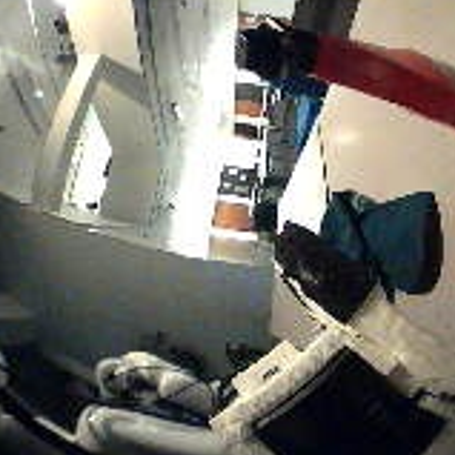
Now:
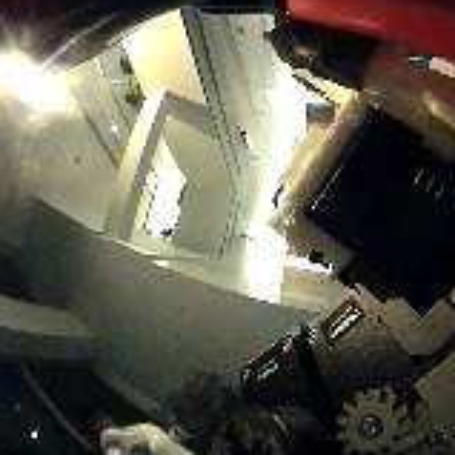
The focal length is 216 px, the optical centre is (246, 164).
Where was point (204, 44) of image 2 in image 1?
[147, 10]
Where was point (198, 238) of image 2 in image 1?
[127, 209]
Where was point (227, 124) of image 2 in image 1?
[160, 95]
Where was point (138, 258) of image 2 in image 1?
[73, 228]
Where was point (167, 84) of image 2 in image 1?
[103, 49]
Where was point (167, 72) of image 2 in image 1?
[105, 36]
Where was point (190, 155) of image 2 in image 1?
[119, 125]
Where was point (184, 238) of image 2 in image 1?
[114, 210]
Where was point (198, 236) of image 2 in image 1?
[127, 206]
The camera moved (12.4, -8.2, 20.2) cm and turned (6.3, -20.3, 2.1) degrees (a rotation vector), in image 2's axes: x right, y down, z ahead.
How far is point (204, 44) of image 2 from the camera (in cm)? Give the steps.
Match in image 1: (147, 10)
Lens distortion: too large to triangulate
Depth by eye ~ 299.6 cm
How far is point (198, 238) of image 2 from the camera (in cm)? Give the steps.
Match in image 1: (127, 209)
Lens distortion: too large to triangulate
Depth by eye ~ 410.4 cm
